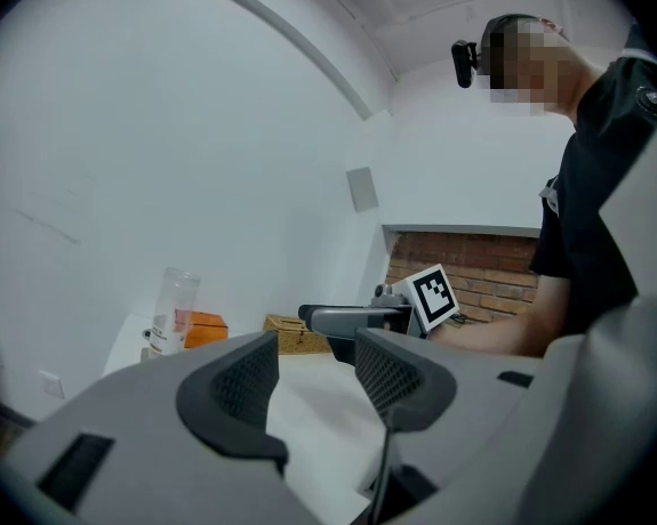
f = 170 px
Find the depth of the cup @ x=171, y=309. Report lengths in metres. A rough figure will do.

Estimated at 0.22 metres.

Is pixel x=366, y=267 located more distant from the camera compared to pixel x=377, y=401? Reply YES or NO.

YES

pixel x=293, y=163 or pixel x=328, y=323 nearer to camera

Pixel x=328, y=323 is nearer the lens.

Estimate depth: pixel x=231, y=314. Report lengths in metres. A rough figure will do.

Around 0.52 metres.

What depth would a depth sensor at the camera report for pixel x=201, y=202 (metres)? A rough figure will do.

It's 0.42 metres away.

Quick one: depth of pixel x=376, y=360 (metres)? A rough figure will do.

0.08 metres.

